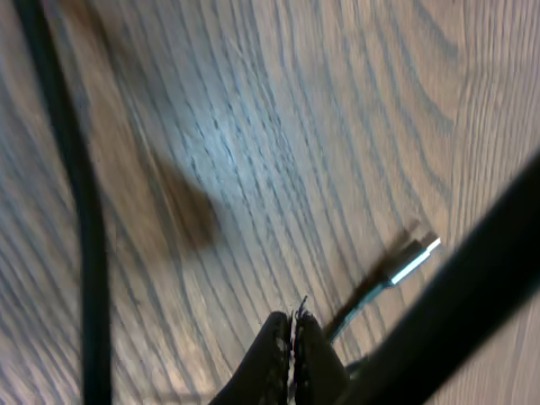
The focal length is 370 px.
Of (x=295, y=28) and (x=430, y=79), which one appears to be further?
(x=430, y=79)

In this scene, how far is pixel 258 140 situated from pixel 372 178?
53 millimetres

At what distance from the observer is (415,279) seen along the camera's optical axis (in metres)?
0.182

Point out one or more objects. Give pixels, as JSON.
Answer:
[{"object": "cable", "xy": [412, 261]}]

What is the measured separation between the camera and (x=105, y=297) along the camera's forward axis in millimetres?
117

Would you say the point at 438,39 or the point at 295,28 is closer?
the point at 295,28

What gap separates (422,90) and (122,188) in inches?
4.47

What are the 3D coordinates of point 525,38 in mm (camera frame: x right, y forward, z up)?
(113, 152, 72)

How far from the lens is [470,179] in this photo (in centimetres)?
17.1

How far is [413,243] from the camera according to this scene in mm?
170

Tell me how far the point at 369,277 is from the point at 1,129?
14.2cm

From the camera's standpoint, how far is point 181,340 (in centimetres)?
13.5

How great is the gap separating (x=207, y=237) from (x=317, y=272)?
52 mm

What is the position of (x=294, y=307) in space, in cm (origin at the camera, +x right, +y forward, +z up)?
(1.0, 15.3, -4.4)

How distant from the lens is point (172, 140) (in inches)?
4.24

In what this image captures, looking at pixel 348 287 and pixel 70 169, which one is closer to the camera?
pixel 70 169

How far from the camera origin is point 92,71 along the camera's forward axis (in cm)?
9.4

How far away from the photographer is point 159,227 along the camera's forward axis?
11.6cm
